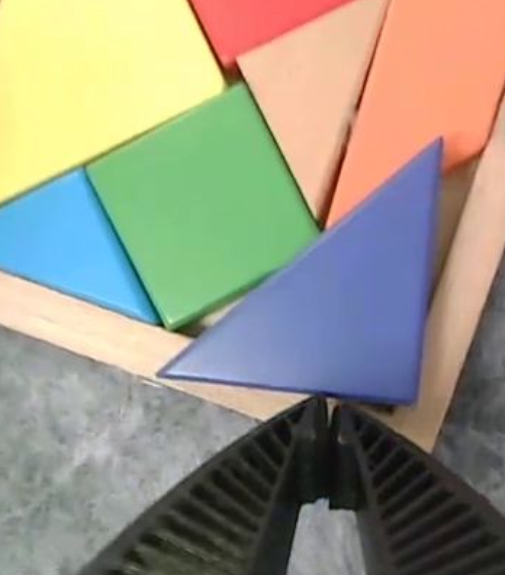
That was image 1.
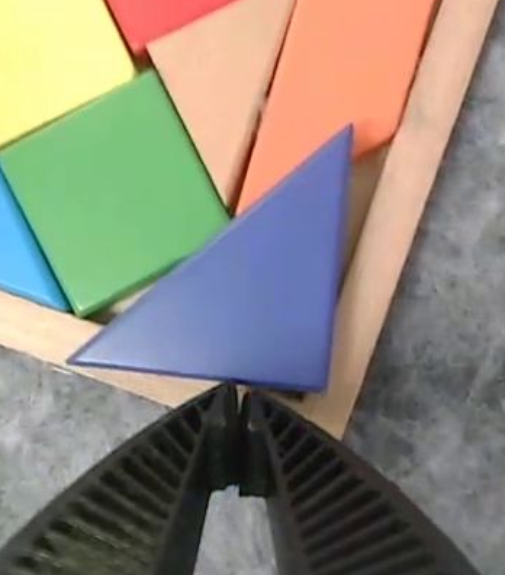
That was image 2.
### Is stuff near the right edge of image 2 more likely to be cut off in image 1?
yes

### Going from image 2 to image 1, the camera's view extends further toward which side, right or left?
left

